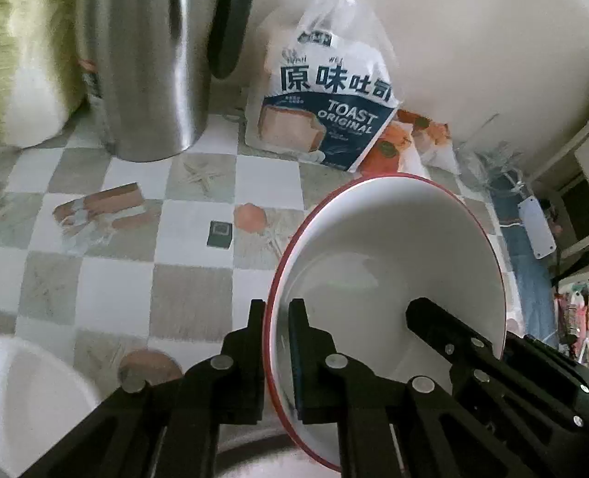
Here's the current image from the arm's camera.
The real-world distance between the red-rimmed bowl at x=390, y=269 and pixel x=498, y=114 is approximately thirty-seven centimetres.
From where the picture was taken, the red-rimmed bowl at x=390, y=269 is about fourteen centimetres away.
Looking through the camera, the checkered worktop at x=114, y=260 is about twenty centimetres away.
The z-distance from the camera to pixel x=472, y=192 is forty centimetres.
